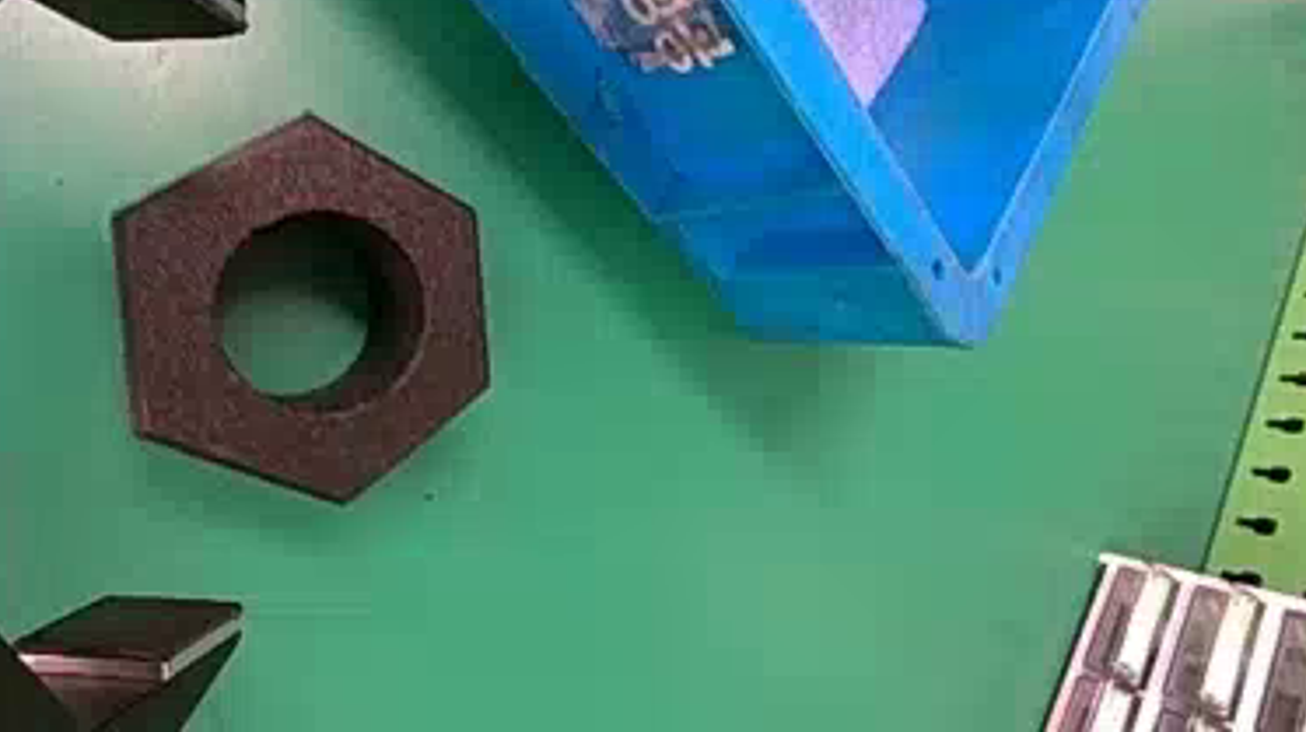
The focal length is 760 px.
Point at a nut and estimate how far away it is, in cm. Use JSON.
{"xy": [173, 302], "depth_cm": 16.6}
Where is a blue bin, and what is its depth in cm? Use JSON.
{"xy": [744, 222], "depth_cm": 27.2}
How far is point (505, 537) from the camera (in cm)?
27.0
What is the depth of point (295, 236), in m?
0.230
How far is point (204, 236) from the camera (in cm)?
17.0
